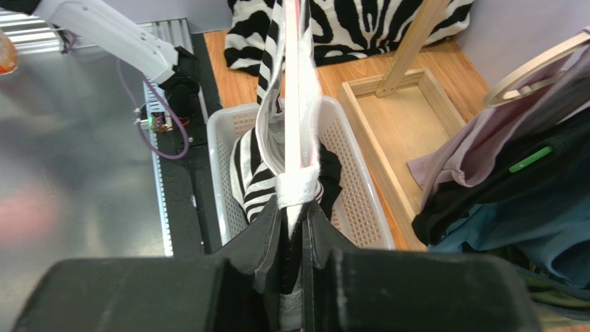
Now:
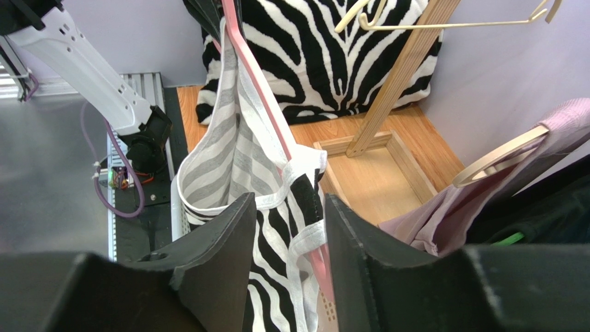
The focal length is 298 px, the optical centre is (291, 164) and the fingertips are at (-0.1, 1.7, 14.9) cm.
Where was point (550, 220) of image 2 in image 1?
[582, 132]
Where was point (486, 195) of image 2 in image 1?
[519, 118]
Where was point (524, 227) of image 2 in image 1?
[554, 141]
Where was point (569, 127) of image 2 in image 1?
out of view
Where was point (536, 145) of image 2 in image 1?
[576, 60]
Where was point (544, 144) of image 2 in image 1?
[585, 56]
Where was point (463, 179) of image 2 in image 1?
[492, 97]
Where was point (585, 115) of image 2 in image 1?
out of view
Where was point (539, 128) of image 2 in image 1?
[581, 36]
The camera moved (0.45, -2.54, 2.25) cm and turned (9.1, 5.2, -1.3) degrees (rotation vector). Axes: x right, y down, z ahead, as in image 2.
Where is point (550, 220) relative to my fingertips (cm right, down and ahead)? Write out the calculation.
Same point in image 1: (582, 132)
Lens distortion: small
Corrected for the turn = (582, 132) rotated by (-9.1, -5.2, 1.3) degrees = (533, 186)
Disparity in y = 186 − 220 = -34 px
Pixels from centre = 186 − 164 = 22 px
Depth = (focal length × move down − pixels from centre × move ahead) ÷ disparity = (298 × (-2.54) − 22 × 2.25) ÷ (-34) = (-756.92 − 49.5) ÷ (-34) = -806.42 ÷ (-34) = 23.7 cm
Right of the camera ≈ 20.9 cm
Down from the camera ≈ 4.5 cm
Offset = (right, down, depth) − fingertips = (20.9, 4.5, 23.7) − (-0.1, 1.7, 14.9) = (21.0, 2.8, 8.8) cm
Would closing now pinch that exact spot? no
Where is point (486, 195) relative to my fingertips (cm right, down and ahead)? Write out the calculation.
Same point in image 1: (519, 118)
Lens distortion: small, but the point shifts too little to triangulate reliably
Depth ≈ 31.1 cm
Right of the camera ≈ 20.6 cm
Down from the camera ≈ 3.3 cm
Offset = (right, down, depth) − fingertips = (20.6, 3.3, 31.1) − (-0.1, 1.7, 14.9) = (20.7, 1.6, 16.2) cm
Would closing now pinch that exact spot? no
